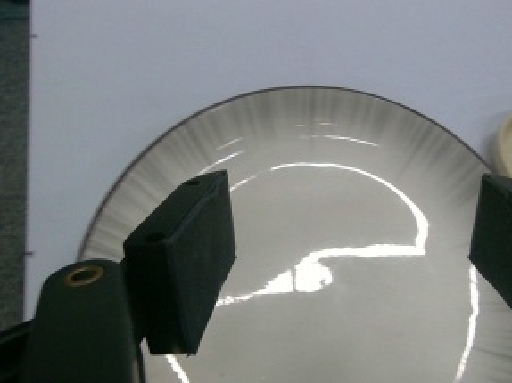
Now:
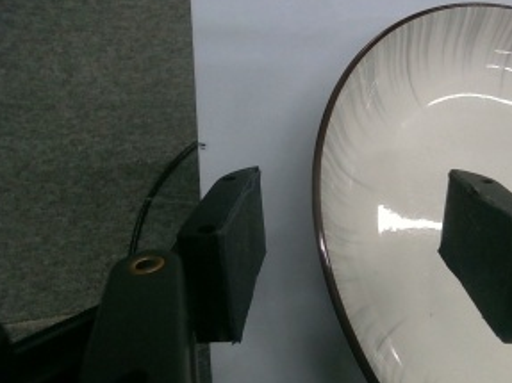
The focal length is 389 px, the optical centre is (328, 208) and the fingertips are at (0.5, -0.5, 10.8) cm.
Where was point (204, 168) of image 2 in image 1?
[29, 273]
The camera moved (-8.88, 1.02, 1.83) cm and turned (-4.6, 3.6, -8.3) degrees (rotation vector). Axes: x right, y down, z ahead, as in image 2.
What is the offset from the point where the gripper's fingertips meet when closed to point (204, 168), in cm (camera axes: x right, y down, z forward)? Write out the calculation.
In image 1: (29, 273)
Lens distortion: small
With the camera's turn undone = (29, 273) rotated by (4.6, -3.6, 8.3) degrees = (-14, 196)
Disparity in x = -14 − 204 = -218 px
Pixels from centre = -14 − 328 = -342 px
Depth = (focal length × move right − pixels from centre × move ahead) / disparity = (389 × (-8.88) − (-342) × 1.83) / (-218) = (-3454.32 − (-625.86)) / (-218) = -2828.46 / (-218) = 13.0 cm
Right of the camera = (x − centre x) × depth / focal length = (204 − 328) × 13.0 / 389 = -4.1 cm
Down from the camera = (y − centre y) × depth / focal length = (168 − 208) × 13.0 / 389 = -1.3 cm
Offset = (right, down, depth) − fingertips = (-4.1, -1.3, 13.0) − (0.5, -0.5, 10.8) = (-4.6, -0.8, 2.2) cm
Is that point where the fingertips would close? no
